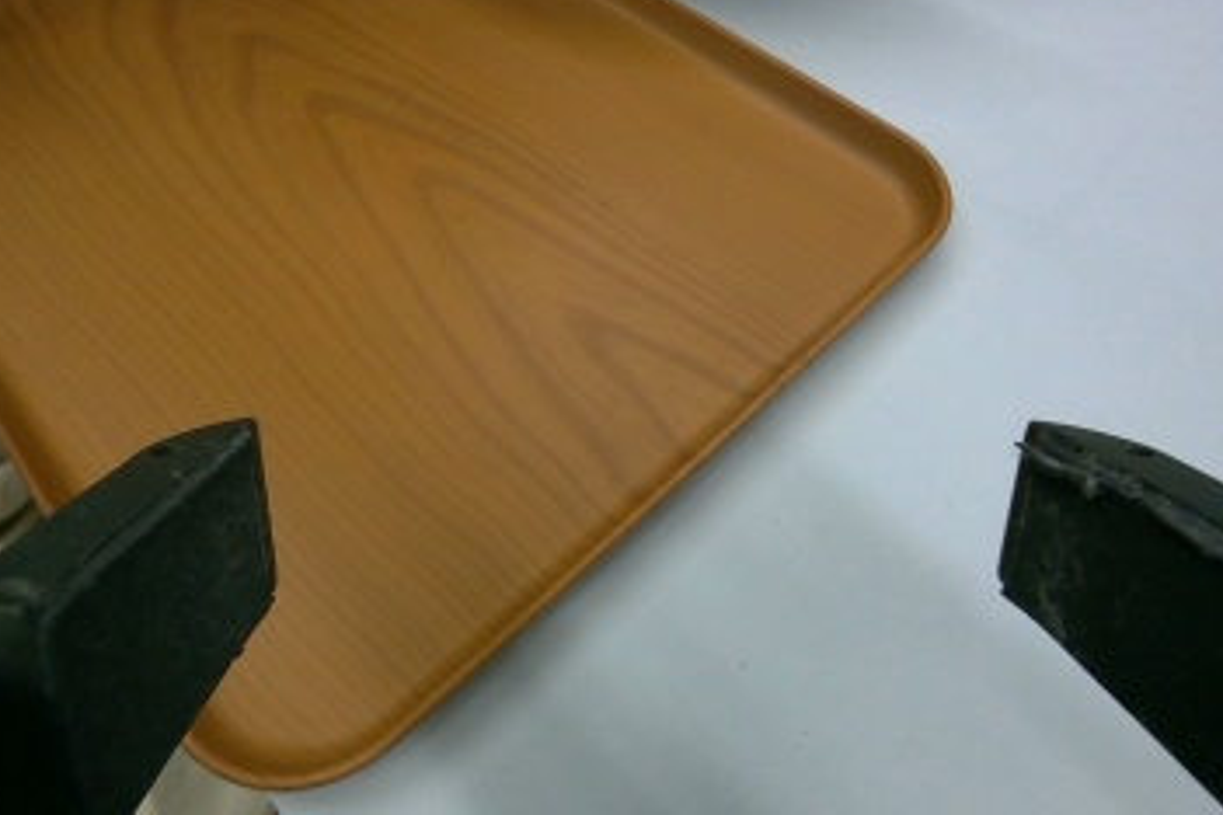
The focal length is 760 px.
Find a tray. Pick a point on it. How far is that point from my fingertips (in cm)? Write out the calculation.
Where the fingertips would meet: pixel (630, 440), depth ≈ 11.2 cm
Tray: pixel (465, 224), depth ≈ 24.7 cm
Forward = object depth - fingertip depth = 24.7 - 11.2 = 13.5 cm
Right of the fingertips ≈ -4.3 cm
Down from the fingertips ≈ -6.3 cm
Total distance = sqrt(forward^2 + right^2 + down^2) = sqrt(13.5^2 + (-4.3)^2 + (-6.3)^2) = 15.5 cm
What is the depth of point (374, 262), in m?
0.241
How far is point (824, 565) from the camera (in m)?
0.190
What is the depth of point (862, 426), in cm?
21.0
